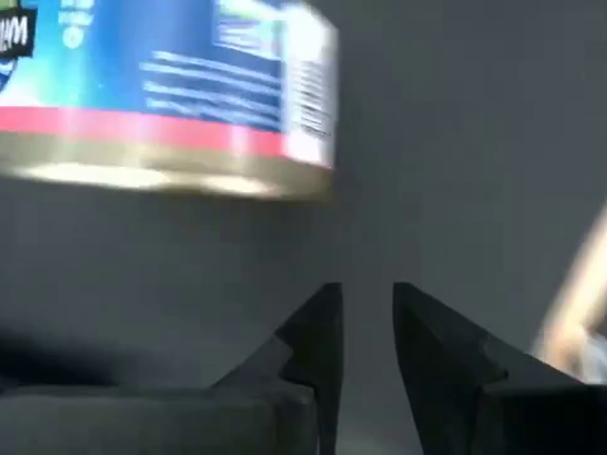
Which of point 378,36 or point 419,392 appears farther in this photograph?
point 378,36

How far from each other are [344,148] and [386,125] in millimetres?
19

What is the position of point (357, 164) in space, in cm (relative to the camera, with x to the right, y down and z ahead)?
(2.2, -2.6, 16.8)

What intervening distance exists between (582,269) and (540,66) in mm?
97

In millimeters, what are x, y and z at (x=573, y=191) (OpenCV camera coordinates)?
(123, -16, 179)

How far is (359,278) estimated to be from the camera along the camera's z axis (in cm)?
17.8

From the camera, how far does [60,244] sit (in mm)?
164

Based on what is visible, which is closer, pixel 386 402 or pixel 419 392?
pixel 419 392

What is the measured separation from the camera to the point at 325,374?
6.8cm

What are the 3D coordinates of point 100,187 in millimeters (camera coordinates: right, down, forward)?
(-78, -15, 161)

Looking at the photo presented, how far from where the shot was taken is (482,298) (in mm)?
186

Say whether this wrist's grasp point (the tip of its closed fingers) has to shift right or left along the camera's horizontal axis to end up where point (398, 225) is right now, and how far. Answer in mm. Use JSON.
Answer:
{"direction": "right", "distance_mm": 25}

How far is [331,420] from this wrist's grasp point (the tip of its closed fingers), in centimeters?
3.4

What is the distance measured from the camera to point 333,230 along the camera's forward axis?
0.172m

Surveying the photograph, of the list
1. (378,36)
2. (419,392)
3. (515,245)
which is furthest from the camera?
(515,245)

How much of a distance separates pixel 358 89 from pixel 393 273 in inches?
3.12

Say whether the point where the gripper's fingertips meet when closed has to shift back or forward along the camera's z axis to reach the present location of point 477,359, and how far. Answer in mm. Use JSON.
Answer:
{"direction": "back", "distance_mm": 46}

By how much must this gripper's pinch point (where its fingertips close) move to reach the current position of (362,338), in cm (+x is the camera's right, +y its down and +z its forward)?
(1.1, 3.0, 7.5)

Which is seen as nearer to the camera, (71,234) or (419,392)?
(419,392)

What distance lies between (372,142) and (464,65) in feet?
0.160

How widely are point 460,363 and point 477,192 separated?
0.130m

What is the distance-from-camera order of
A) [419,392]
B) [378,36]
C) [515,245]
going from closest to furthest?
[419,392], [378,36], [515,245]

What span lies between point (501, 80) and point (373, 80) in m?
0.055

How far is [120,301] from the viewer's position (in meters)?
0.171

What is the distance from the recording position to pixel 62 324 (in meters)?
0.170

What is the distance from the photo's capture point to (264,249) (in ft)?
0.562

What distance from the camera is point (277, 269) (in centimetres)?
17.4
